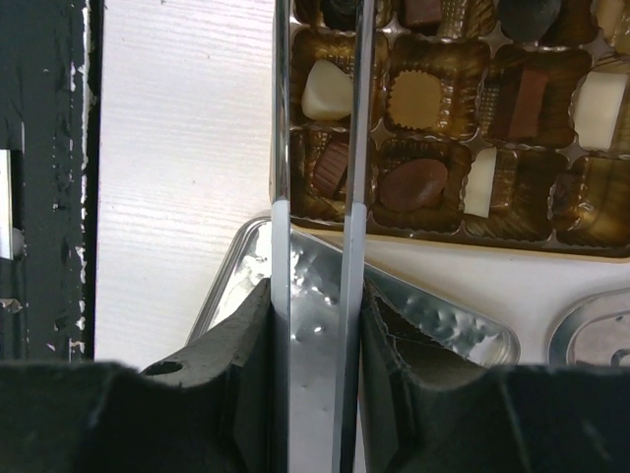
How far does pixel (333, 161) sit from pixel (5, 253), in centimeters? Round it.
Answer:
About 22 cm.
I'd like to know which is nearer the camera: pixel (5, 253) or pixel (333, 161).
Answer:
Pixel (333, 161), it seems.
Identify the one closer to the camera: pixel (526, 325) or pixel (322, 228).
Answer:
Pixel (322, 228) is nearer.
